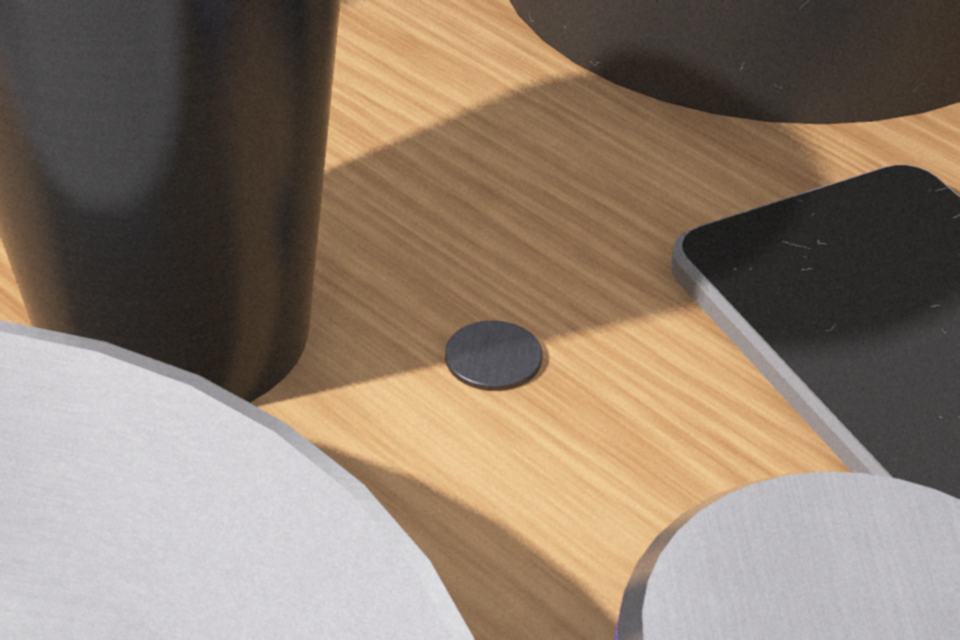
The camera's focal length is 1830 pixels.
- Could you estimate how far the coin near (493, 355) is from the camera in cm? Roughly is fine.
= 41
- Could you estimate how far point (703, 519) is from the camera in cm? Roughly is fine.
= 33
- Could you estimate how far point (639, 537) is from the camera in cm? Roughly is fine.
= 37
